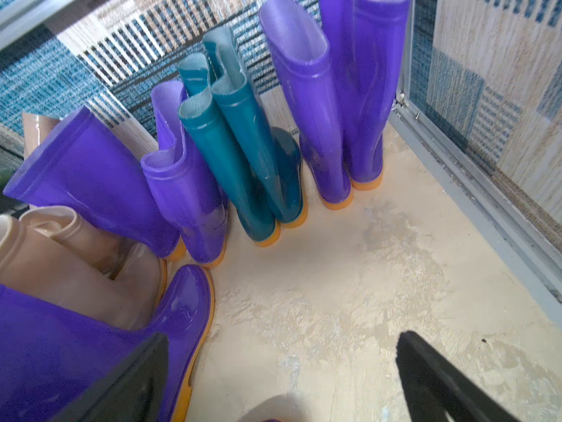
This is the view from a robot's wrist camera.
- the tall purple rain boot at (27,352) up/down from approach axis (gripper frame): 11.3 centimetres down
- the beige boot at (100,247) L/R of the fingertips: Left
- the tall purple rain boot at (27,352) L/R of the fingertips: Left
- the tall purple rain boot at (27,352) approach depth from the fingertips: 7.5 centimetres
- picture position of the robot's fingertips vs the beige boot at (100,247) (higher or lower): Lower
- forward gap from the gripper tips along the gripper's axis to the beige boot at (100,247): 27.3 centimetres
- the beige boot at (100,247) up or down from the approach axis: Down
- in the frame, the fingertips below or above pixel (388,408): Above
